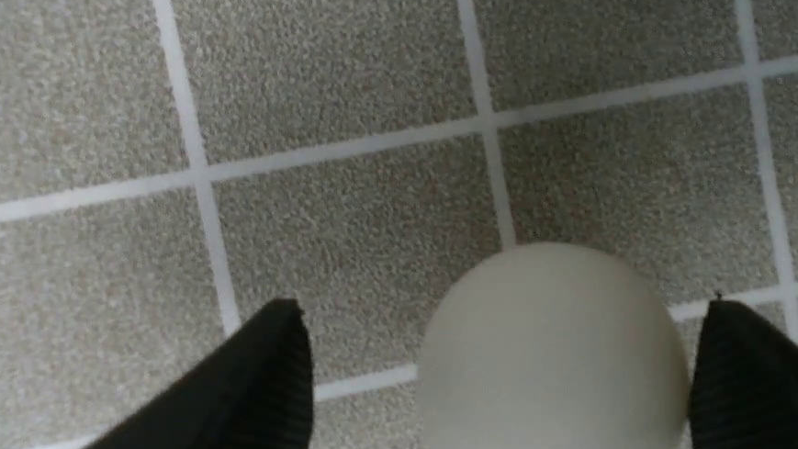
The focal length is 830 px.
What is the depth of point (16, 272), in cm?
13.2
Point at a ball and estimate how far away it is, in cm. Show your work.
Pixel: (553, 383)
Opposite edges: (418, 358), (685, 358)
Size in pixels = 685 - 418 = 267 px
Real size ≈ 3.9 cm
Distance from the camera = focal length * real size / size in pixels = 830 * 3.9 / 267 = 12.1 cm
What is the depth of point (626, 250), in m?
0.146
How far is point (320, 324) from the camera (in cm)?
13.9
